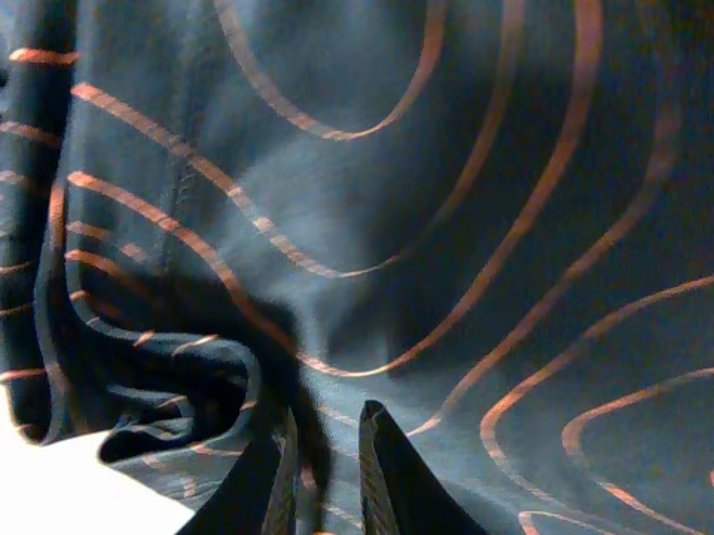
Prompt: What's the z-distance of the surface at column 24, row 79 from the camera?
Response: Approx. 3 inches

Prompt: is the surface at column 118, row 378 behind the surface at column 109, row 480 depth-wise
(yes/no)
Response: No

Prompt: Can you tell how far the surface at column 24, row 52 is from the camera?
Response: Approx. 3 inches

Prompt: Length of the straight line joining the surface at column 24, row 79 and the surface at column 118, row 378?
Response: Approx. 3 inches

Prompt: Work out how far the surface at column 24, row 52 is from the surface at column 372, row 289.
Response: Approx. 3 inches

